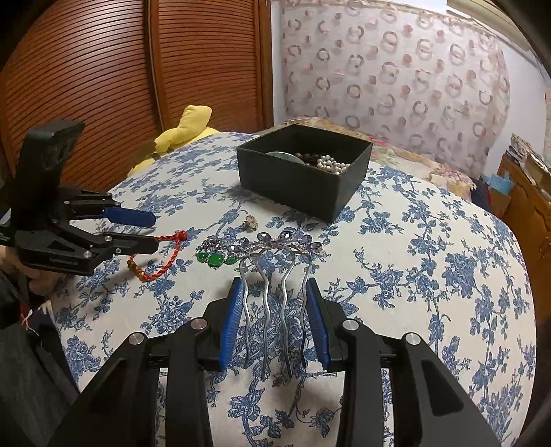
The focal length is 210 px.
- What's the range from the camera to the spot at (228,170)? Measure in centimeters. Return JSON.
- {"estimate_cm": 31}
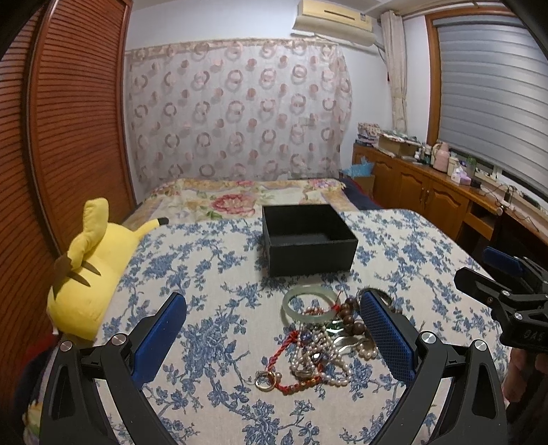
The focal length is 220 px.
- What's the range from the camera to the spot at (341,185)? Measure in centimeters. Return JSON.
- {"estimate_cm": 150}
